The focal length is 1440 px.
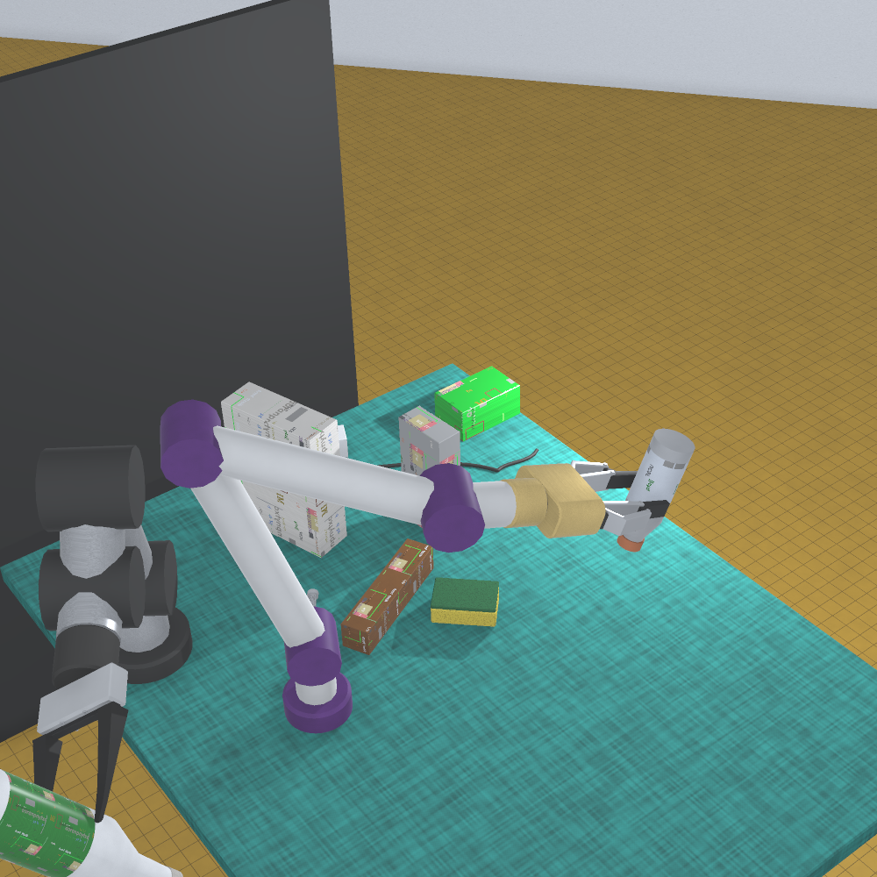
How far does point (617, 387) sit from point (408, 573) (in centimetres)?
163.3

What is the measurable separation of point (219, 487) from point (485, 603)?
49.4 cm

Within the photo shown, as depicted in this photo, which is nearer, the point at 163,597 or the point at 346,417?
the point at 163,597

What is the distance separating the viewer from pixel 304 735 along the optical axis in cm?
176.8

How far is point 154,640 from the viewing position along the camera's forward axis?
1.838 metres

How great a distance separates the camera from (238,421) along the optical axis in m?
1.973

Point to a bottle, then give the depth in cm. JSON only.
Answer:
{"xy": [658, 478], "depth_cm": 163.6}

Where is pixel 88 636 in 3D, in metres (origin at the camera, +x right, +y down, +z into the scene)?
(-0.384, 0.217, 1.578)

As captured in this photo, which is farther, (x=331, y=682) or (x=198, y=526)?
(x=198, y=526)

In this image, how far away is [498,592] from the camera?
6.332 ft

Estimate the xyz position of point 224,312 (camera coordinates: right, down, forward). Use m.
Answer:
(-0.368, -0.216, 2.468)

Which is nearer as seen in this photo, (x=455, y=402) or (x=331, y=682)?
(x=331, y=682)

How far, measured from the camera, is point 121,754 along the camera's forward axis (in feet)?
8.536

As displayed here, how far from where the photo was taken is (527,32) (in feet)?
15.764

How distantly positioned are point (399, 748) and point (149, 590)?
0.361m

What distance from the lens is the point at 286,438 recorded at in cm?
192.5

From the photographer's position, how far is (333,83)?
2378mm

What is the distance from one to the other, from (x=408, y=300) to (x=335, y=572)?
188.7 cm
